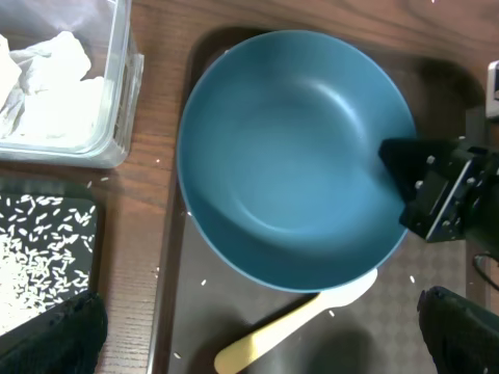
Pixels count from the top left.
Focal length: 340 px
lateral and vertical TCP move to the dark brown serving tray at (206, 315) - 4.5cm to the left / 15.1cm down
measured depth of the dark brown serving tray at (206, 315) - 28.6cm
